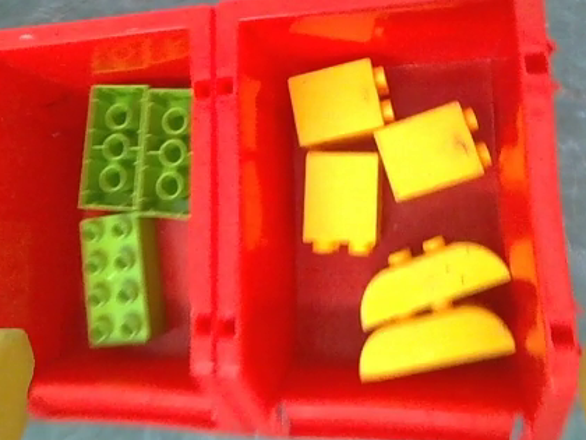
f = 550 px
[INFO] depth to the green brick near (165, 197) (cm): 26.8
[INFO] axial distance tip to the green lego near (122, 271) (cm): 14.6
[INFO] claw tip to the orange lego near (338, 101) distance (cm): 16.0
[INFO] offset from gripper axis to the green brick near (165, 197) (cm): left: 6.9 / down: 6.5
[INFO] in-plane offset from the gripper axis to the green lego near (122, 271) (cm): left: 9.1 / down: 9.8
